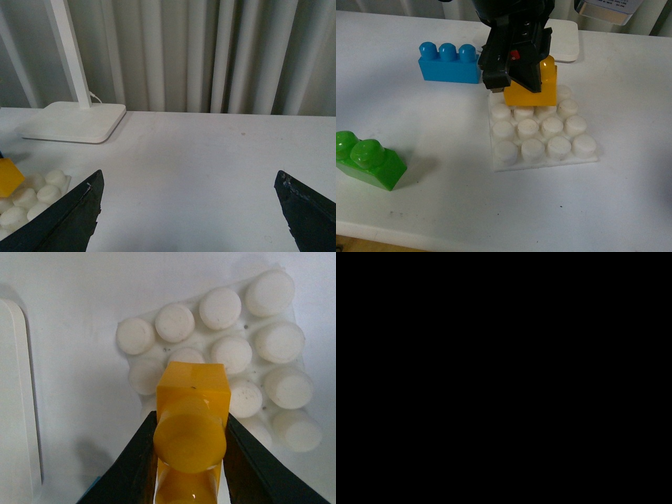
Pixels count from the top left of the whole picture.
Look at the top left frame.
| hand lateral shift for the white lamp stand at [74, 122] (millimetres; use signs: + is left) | 217 |
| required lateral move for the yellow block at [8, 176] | left |
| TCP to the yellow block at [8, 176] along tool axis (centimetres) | 10.6 |
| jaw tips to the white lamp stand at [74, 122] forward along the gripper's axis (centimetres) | 32.9 |
